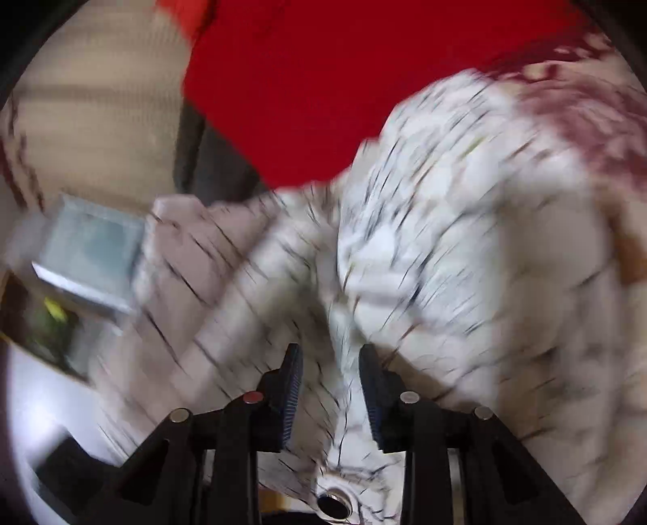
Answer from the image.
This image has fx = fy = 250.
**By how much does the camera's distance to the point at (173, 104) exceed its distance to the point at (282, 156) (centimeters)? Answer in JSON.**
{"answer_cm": 16.0}

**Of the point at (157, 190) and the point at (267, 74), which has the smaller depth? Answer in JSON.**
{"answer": "point at (267, 74)"}

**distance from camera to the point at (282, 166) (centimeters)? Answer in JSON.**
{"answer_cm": 43.0}

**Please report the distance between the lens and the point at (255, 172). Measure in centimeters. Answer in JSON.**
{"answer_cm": 51.7}

